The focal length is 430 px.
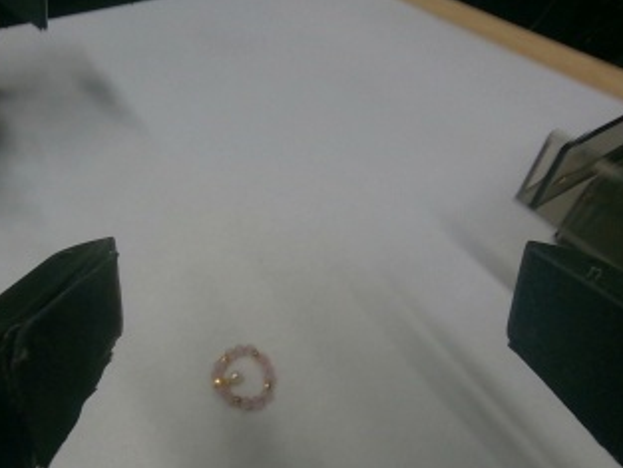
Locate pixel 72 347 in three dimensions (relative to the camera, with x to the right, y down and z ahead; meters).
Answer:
(-0.041, 0.020, 0.070)

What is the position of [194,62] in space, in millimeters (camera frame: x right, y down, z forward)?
(-100, -146, 361)

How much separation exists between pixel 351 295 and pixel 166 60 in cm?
27.4

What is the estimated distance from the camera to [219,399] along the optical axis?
174 millimetres

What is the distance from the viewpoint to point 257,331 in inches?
7.71

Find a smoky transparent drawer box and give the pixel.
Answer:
(616, 186)

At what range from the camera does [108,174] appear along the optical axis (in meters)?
0.260

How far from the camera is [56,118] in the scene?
297mm

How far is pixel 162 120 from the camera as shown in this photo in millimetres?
302

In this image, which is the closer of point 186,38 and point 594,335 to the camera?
point 594,335

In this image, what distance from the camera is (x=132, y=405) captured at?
0.169 meters

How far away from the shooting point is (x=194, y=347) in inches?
7.41

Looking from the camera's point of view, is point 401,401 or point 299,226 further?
point 299,226

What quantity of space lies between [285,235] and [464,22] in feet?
1.276

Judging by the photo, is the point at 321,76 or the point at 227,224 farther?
the point at 321,76

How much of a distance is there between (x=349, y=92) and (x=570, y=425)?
25.6 centimetres

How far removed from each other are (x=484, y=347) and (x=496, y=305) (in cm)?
2.5

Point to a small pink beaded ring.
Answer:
(243,377)

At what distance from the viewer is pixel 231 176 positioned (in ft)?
0.874
